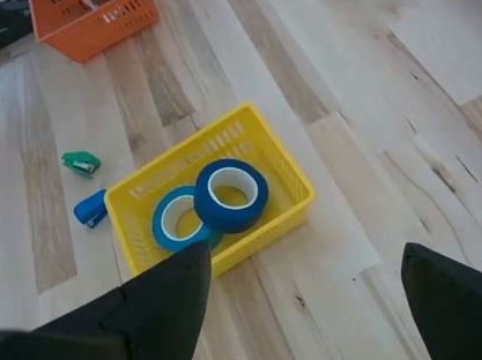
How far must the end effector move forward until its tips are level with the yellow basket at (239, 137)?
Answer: 24.5 centimetres
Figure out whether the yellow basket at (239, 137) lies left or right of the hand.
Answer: Left
